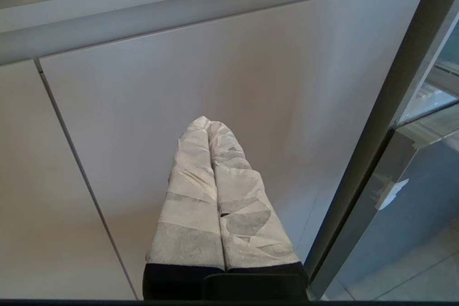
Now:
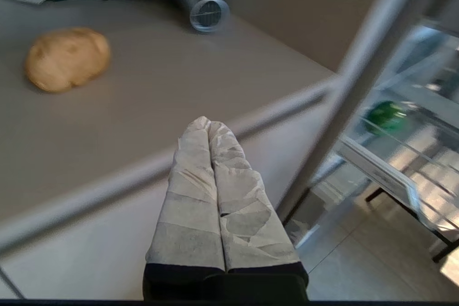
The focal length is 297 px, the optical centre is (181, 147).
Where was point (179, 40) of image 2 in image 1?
out of view
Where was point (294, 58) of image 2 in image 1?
out of view
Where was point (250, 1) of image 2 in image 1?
out of view
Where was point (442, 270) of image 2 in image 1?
out of view
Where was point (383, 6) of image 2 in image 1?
out of view
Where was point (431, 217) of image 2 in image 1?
out of view
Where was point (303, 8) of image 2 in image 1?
out of view
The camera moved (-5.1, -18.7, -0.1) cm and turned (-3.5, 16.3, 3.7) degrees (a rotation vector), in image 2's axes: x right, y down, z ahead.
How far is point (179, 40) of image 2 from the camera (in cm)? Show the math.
Same point in image 1: out of view, so can't triangulate
Estimated depth ≈ 48.7 cm
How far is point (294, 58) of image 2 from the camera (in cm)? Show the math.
Same point in image 1: out of view, so can't triangulate
Estimated depth ≈ 45.7 cm
